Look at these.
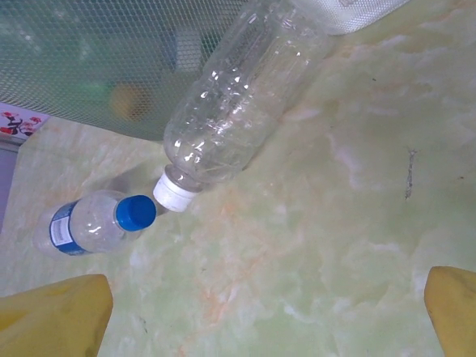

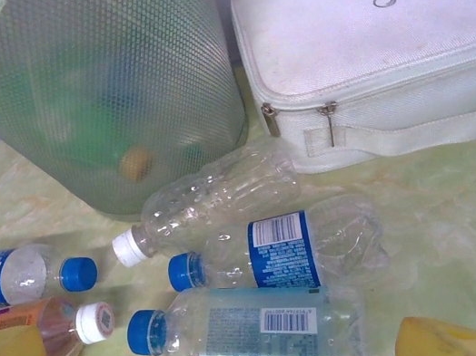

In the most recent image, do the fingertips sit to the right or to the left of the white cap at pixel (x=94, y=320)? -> right
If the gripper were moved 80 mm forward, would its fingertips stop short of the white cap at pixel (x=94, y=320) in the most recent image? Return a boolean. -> true
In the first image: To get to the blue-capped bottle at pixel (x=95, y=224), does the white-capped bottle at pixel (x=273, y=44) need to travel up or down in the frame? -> down
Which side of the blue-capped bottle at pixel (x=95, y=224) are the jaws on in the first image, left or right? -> right
